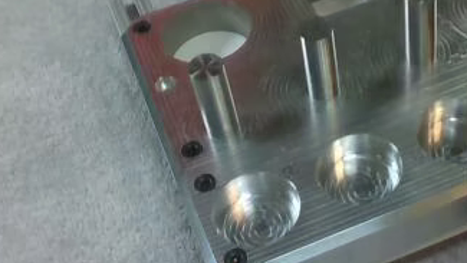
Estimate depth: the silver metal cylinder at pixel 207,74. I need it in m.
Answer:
0.398 metres
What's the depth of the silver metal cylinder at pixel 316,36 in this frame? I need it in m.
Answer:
0.409 metres
